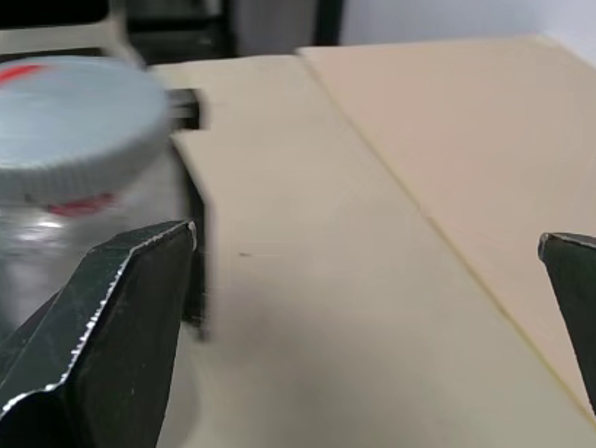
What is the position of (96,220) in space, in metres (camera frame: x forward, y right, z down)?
(0.119, -0.041, -0.001)

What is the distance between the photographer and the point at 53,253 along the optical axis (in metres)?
0.12

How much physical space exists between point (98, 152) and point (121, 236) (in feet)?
0.10

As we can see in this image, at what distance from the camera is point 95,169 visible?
0.371 ft

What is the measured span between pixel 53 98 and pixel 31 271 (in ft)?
0.13

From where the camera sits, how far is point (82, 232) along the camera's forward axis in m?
0.12

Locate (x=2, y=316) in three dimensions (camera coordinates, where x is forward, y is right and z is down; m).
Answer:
(0.130, -0.065, 0.020)

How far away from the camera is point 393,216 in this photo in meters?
0.47

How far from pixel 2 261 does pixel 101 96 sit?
0.04 meters

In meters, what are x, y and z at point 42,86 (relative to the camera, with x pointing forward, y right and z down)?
(0.132, -0.059, -0.032)

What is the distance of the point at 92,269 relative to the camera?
74 millimetres

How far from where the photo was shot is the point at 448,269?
42.6cm

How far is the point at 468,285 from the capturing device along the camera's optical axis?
41.4 cm

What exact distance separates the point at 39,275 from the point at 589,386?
10.5 centimetres

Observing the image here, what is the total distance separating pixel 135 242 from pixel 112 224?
0.137ft

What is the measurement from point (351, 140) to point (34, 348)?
51.2 cm

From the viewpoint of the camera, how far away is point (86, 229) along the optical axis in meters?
0.12

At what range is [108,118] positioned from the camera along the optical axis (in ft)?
0.40
